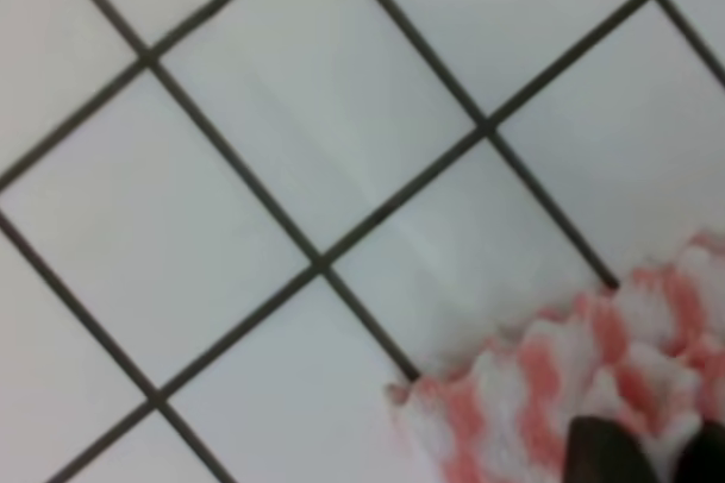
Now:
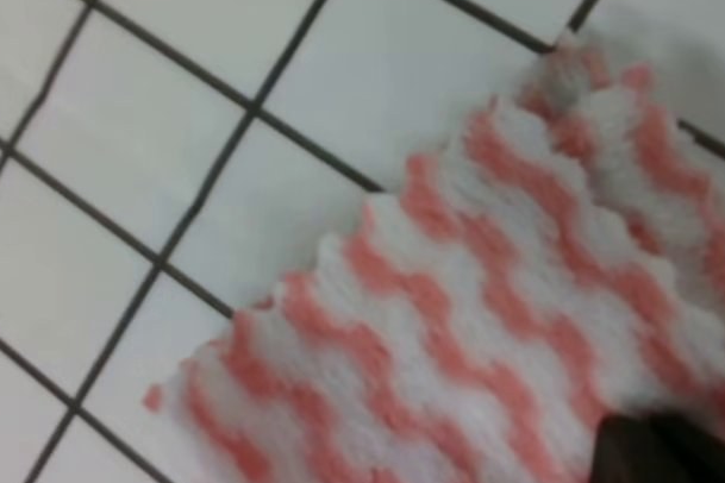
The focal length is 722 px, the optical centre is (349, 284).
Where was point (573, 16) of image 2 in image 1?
out of view
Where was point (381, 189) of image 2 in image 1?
[606, 268]
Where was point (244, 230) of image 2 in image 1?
[434, 259]
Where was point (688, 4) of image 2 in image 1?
out of view
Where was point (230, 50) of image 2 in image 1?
[478, 52]
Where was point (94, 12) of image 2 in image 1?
out of view
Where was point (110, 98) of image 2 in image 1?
[314, 51]
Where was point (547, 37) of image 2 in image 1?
out of view
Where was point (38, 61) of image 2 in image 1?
out of view
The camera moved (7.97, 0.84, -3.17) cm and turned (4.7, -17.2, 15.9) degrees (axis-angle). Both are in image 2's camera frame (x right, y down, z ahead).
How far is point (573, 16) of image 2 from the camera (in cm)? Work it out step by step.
Same point in image 1: out of view, so can't triangulate
Depth by eye ~ 14.4 cm
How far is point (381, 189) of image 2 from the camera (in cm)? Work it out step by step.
Same point in image 1: (606, 268)
Lens distortion: small
With the camera's turn undone = (606, 268) rotated by (-4.7, 17.2, -15.9) degrees = (876, 214)
Parallax in x = 876 - 381 = 495 px
Pixels from centre = 876 - 349 = 527 px
Depth = (focal length * move right - pixels from centre * move ahead) / parallax = (722 * 7.97 - 527 * (-3.17)) / 495 = (5754.34 - (-1670.59)) / 495 = 7424.93 / 495 = 15.0 cm
